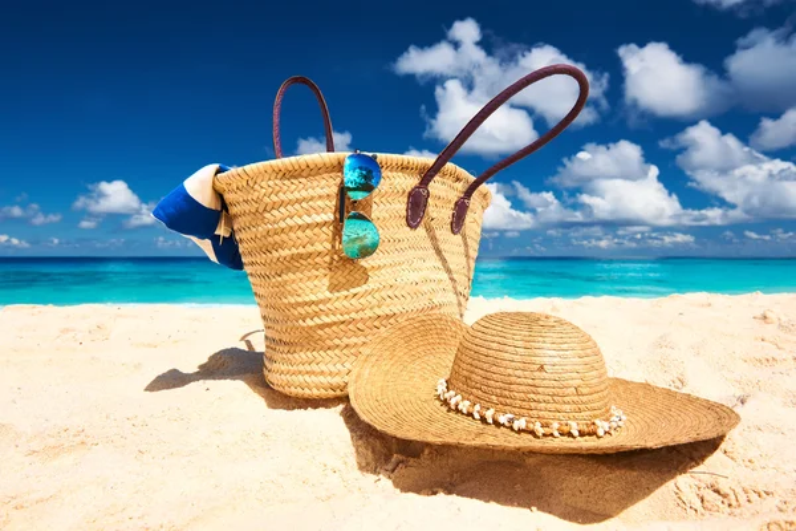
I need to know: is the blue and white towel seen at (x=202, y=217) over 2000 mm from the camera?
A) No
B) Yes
A
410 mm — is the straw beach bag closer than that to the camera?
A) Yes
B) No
B
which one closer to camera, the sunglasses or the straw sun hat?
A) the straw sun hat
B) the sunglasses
A
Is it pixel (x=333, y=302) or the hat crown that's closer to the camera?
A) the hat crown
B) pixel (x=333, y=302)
A
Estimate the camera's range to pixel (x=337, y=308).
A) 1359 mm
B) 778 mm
B
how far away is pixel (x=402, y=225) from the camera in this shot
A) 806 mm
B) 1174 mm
A
